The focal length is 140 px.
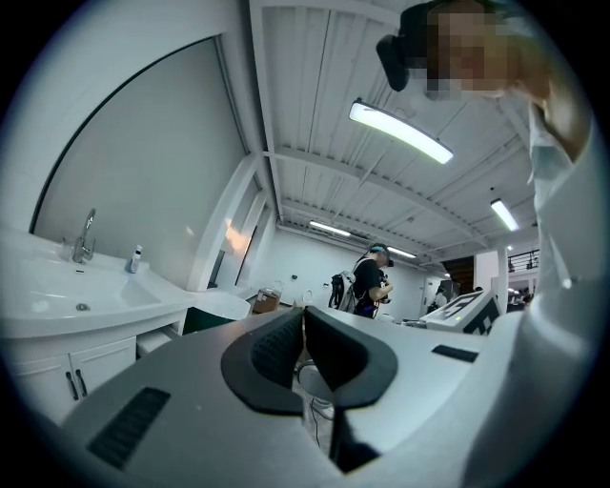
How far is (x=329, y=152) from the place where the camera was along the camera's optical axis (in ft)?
6.177

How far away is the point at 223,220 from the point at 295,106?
63.04 inches

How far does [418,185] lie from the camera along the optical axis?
71.91 inches

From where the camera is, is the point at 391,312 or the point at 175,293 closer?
the point at 175,293

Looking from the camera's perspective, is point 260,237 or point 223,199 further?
point 260,237

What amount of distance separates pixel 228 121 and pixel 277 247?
3.386 meters

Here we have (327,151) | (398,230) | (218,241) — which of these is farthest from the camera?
(398,230)

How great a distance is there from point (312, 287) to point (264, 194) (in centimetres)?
280.6

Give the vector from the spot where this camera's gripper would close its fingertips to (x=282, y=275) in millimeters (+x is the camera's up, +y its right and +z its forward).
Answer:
(-987, -609, 3957)

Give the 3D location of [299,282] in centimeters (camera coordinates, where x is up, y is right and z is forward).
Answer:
(-123.2, -10.5, 405.3)

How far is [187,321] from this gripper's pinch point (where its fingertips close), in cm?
108.4

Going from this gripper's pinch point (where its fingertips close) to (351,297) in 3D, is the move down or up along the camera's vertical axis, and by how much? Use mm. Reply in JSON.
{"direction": "down", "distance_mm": 429}

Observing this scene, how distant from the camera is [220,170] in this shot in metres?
1.425

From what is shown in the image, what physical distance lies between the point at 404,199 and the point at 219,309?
303.1 centimetres

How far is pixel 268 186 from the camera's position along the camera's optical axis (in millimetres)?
2709

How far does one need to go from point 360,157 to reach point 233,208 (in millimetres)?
1868

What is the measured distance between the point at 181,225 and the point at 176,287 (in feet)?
2.370

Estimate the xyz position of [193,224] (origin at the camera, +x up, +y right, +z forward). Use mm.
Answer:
(161, -1131, 1278)

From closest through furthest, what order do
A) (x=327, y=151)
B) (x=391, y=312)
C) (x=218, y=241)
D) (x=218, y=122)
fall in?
(x=218, y=122) → (x=218, y=241) → (x=327, y=151) → (x=391, y=312)

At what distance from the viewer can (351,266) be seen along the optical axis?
4188mm

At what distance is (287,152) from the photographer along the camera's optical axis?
1.921 metres

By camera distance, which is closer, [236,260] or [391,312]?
[236,260]

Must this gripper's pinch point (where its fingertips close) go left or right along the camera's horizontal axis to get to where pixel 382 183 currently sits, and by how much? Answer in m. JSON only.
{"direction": "right", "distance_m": 1.172}

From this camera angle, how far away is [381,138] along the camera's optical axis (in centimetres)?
140.2

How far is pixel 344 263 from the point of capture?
420.0cm

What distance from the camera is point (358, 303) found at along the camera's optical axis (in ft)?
3.624

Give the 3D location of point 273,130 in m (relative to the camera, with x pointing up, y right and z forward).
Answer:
(1.419, -0.390, 1.573)
